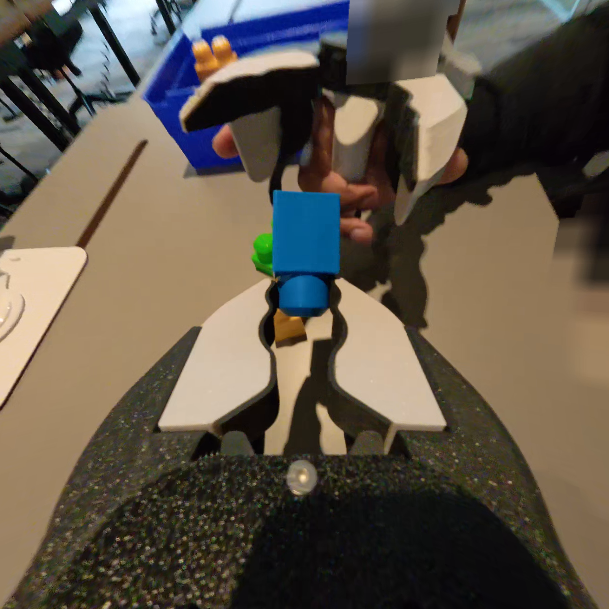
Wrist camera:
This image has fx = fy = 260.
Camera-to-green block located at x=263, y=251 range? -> about 26.2cm
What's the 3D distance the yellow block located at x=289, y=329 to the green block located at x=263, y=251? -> about 8.6cm
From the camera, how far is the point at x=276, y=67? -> about 12.5cm
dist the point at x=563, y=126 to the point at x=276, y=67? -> about 33.1cm
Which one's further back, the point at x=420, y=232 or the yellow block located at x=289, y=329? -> the point at x=420, y=232
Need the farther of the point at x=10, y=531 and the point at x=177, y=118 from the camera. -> the point at x=177, y=118
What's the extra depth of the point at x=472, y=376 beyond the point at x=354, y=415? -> about 14.5cm
